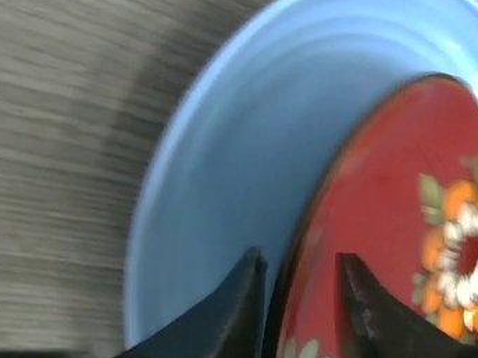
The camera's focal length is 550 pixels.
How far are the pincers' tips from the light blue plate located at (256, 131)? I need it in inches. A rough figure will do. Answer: About 2 inches.
